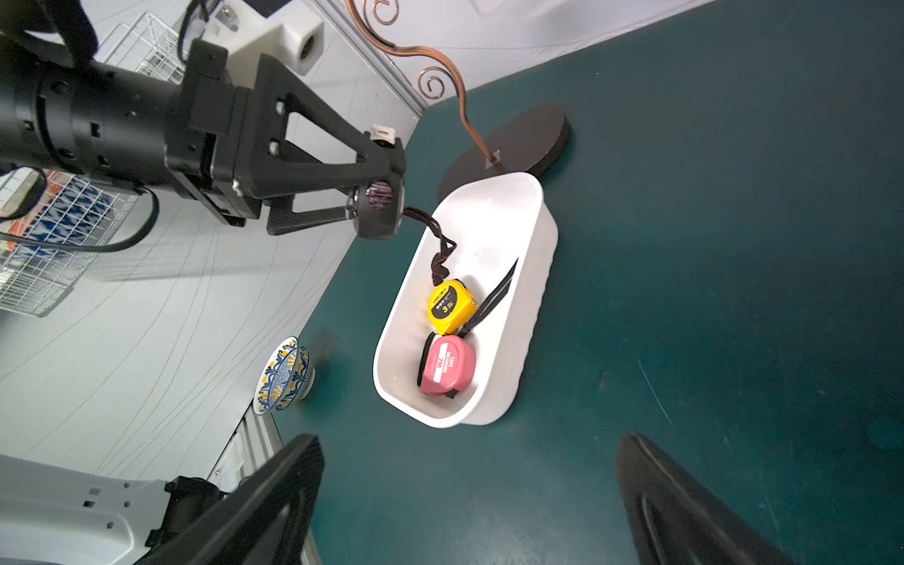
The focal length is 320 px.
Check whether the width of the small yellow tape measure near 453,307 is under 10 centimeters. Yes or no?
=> Yes.
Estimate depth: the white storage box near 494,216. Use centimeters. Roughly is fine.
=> About 41 centimeters.
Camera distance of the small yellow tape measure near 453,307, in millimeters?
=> About 364 millimeters.
